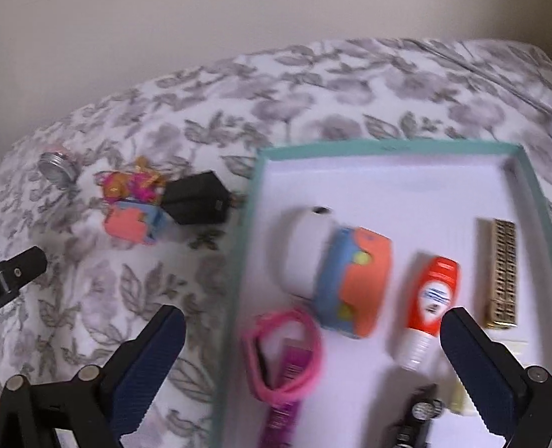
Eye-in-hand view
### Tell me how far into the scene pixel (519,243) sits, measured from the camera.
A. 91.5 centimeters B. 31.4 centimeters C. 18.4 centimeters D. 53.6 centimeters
C

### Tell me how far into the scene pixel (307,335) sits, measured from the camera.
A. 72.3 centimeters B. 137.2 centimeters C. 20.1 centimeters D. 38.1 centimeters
C

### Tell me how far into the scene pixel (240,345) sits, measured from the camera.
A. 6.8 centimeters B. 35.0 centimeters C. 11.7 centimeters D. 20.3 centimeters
D

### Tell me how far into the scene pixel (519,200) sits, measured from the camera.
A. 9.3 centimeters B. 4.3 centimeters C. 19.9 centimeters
C

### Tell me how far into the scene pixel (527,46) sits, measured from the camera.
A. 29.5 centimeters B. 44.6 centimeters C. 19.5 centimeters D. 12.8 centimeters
A

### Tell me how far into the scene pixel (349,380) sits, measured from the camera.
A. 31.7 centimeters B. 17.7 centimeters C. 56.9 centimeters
B

